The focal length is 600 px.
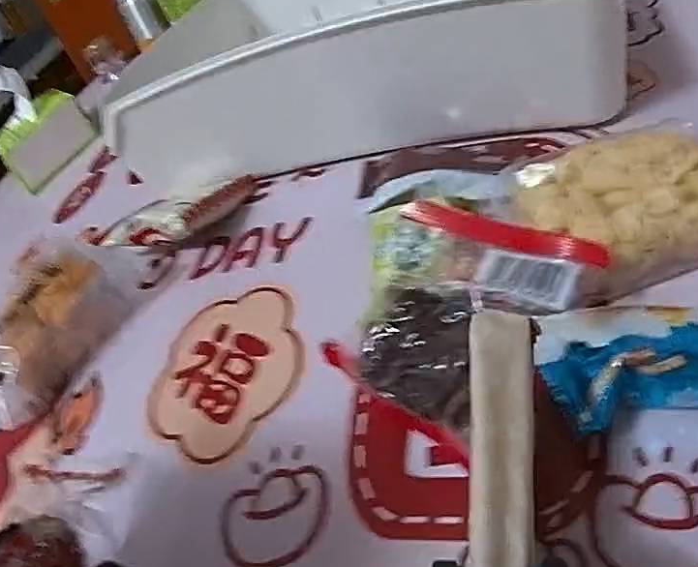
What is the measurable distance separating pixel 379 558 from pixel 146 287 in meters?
0.226

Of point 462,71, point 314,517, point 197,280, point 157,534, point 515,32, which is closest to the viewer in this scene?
point 314,517

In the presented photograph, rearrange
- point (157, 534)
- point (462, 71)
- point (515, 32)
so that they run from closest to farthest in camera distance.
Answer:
point (157, 534) → point (515, 32) → point (462, 71)

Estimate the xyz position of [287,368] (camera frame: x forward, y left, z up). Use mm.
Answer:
(245, 26, -34)

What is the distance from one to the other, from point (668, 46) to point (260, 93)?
253 millimetres

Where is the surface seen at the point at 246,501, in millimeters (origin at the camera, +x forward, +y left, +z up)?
(208, 41, -78)

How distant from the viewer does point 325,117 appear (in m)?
0.315

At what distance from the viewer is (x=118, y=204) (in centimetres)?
44.2

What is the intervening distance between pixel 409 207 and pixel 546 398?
0.348ft

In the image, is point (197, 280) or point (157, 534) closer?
point (157, 534)

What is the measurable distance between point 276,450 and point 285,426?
1.0 cm

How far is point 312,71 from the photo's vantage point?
29.2 cm

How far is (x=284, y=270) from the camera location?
0.291 m

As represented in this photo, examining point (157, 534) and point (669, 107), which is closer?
point (157, 534)

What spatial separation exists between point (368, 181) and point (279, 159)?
76 millimetres

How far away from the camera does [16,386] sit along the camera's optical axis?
28.0 cm

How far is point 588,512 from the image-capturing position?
15.5 centimetres

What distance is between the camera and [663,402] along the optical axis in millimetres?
164

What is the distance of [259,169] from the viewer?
1.163 ft

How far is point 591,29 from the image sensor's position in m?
0.238

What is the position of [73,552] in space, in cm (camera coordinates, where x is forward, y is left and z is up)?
(15.5, 8.9, -7.4)

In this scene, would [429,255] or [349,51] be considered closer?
[429,255]

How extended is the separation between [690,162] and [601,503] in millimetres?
136
